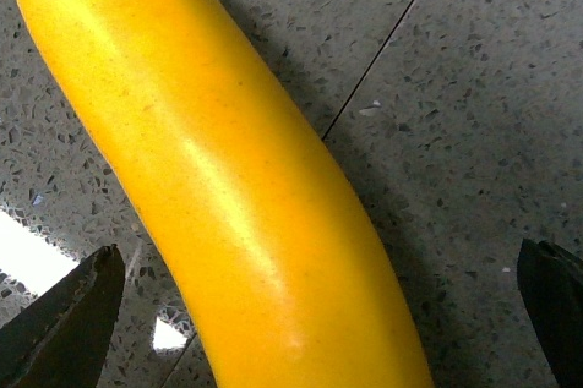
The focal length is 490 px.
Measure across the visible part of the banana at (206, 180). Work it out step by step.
Actual span ≈ 3.7 cm
Edge pixels: (139, 215), (310, 128)
Span in pixels = √((310 − 139)² + (215 − 128)²) = 192 px
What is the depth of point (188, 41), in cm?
9.2
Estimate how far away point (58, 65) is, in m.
0.096
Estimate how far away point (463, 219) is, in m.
0.124
